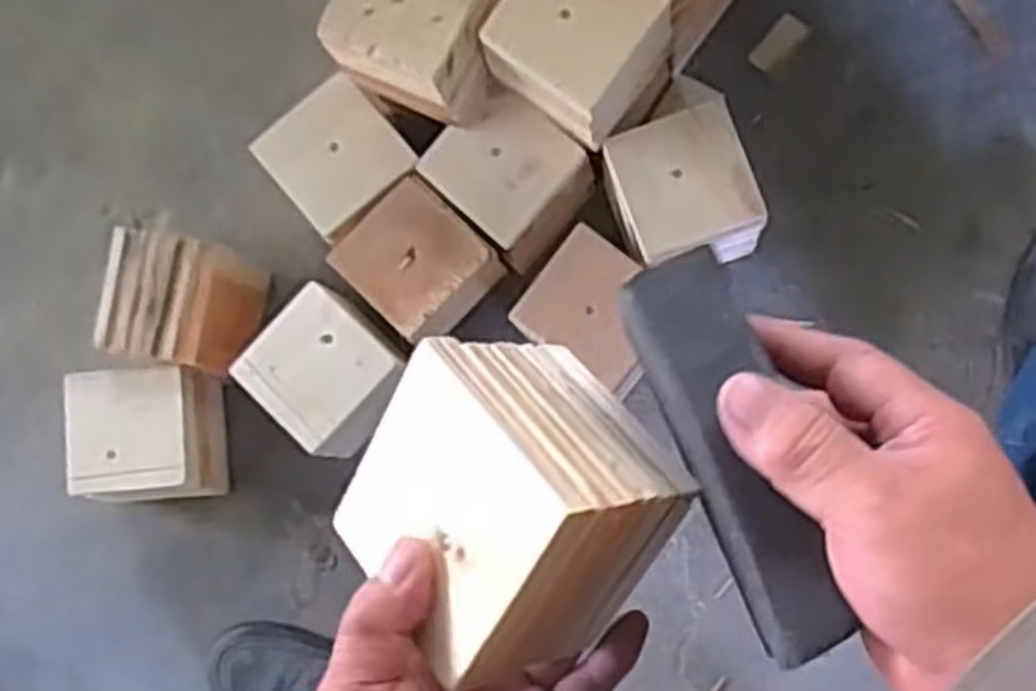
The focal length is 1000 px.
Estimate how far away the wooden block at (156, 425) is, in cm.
77.8
